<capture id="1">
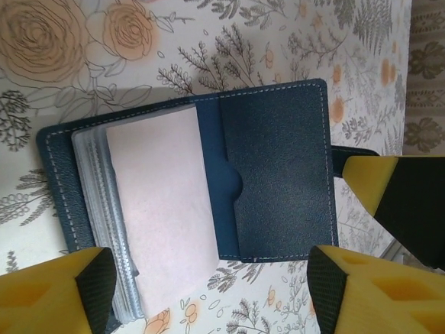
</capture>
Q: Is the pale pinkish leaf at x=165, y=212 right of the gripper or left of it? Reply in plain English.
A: Hmm, left.
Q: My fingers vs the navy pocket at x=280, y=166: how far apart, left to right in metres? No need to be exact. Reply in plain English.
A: Something like 0.04 meters to the right.
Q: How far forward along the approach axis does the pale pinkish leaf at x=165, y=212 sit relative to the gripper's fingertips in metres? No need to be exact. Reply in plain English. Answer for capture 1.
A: 0.04 meters forward.
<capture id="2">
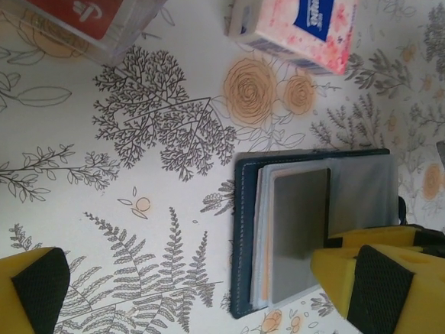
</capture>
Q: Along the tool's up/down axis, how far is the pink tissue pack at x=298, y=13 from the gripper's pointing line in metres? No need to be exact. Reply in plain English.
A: Jog 0.07 meters up.
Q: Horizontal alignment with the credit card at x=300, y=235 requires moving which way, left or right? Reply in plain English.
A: Right for the credit card at x=300, y=235.
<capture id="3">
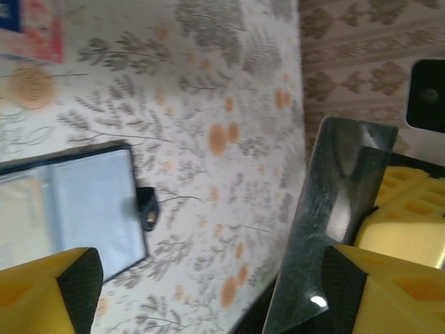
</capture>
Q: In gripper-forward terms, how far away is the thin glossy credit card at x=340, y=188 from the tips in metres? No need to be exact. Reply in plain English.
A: Around 0.03 meters forward.
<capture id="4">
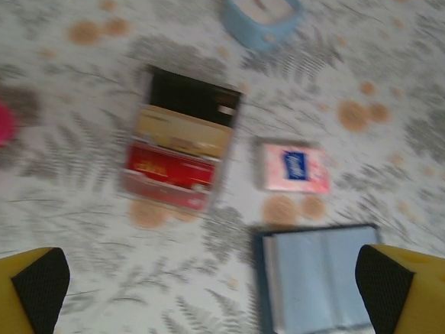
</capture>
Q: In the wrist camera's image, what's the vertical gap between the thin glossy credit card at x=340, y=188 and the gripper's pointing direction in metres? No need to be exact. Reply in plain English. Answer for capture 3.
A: Moving 0.01 meters up aligns it.
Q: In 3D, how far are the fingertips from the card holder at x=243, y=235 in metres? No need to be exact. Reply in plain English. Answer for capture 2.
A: About 0.09 meters from the card holder at x=243, y=235.
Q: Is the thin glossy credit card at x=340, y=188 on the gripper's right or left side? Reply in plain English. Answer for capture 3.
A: Easy: right.
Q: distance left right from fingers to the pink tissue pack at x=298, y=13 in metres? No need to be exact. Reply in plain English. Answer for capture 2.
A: Just about 0.05 meters to the right.
